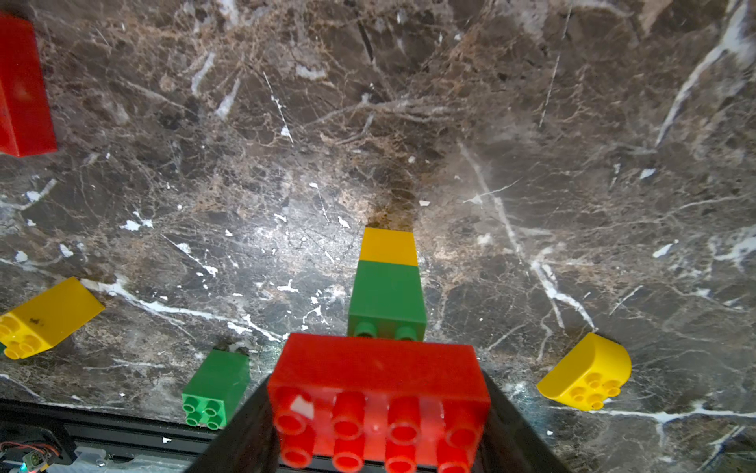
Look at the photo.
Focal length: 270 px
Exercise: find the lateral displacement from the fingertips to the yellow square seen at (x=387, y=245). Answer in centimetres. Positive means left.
-0.5
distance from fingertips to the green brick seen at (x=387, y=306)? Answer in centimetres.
2.8
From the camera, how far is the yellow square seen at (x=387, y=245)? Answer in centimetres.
15.3
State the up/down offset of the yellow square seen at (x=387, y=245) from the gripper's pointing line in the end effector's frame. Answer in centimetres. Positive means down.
-1.5
